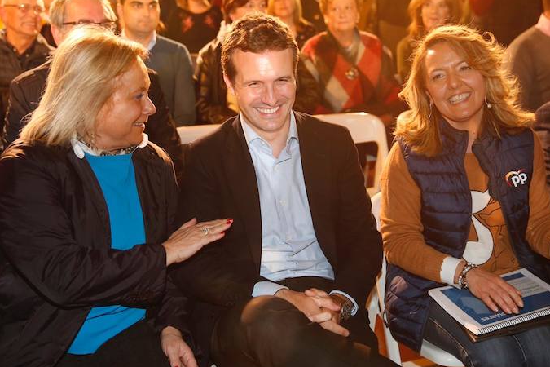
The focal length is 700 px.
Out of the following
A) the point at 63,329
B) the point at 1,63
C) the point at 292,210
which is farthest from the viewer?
the point at 1,63

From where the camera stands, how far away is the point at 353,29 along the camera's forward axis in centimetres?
479

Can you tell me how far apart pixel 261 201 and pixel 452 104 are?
736 mm

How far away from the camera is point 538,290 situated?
2.11 meters

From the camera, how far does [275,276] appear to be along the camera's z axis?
7.24 feet

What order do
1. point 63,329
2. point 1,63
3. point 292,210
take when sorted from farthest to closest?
point 1,63, point 292,210, point 63,329

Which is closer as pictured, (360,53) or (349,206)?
(349,206)

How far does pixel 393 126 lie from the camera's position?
179 inches

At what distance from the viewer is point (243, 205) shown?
7.10 ft

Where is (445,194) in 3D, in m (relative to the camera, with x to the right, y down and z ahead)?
(0.55, 0.04, 2.28)

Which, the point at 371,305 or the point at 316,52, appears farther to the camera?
the point at 316,52

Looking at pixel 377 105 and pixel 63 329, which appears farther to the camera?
pixel 377 105

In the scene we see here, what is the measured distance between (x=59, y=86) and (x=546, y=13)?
330cm

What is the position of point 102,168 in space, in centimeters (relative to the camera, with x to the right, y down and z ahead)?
(-51, -4, 205)

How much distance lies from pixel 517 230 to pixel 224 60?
1.11 m

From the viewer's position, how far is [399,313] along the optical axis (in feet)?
7.52

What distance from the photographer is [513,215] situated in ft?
7.58

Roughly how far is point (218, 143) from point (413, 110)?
71cm

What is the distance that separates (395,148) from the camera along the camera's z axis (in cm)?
237

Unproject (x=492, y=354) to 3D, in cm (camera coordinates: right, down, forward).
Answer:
(63, 50, 206)

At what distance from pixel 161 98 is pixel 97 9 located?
54 cm

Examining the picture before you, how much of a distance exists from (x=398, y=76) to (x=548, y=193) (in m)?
2.80

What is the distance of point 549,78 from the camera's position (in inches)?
166
